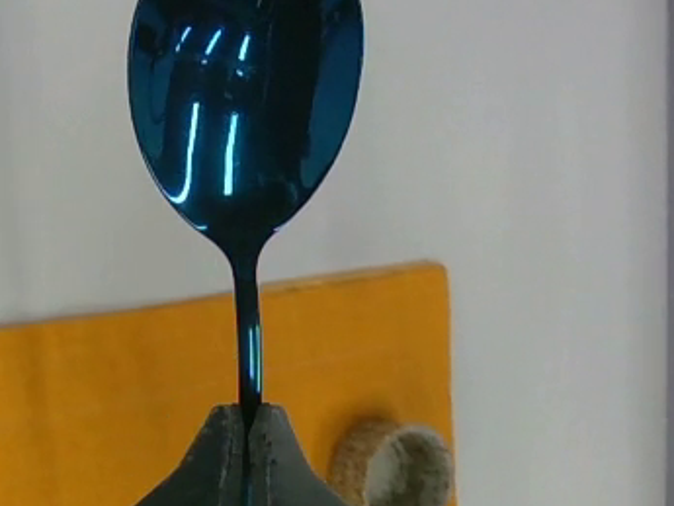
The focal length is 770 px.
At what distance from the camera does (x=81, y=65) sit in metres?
0.375

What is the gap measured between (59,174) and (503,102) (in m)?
0.332

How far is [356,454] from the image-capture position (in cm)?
45.5

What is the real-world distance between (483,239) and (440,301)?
0.061 m

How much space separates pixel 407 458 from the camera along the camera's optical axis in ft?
1.626

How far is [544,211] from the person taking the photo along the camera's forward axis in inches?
23.60

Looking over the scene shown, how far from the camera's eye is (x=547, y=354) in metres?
0.600

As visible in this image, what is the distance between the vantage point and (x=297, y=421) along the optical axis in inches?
17.79

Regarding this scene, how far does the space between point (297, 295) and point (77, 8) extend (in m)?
0.196

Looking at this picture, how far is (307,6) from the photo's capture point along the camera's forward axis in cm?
13.2

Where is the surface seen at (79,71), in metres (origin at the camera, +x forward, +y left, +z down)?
(0.375, 0.128, -0.090)

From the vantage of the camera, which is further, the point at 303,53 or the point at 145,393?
the point at 145,393

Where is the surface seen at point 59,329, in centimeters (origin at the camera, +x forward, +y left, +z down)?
(36.3, 13.7, 3.7)

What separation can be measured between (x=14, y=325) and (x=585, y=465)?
1.551ft

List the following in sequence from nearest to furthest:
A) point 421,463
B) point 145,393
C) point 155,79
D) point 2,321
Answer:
point 155,79
point 2,321
point 145,393
point 421,463

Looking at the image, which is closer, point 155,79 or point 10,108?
point 155,79

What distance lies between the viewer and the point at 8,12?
354mm

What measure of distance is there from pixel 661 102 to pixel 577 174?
13.4cm

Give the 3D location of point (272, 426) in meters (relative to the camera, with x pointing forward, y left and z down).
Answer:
(0.124, 0.011, 0.029)

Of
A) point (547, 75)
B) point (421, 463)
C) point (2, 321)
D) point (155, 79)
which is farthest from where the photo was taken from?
point (547, 75)

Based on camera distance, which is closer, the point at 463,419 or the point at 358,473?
the point at 358,473

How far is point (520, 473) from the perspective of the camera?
580 mm

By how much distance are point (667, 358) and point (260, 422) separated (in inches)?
25.90
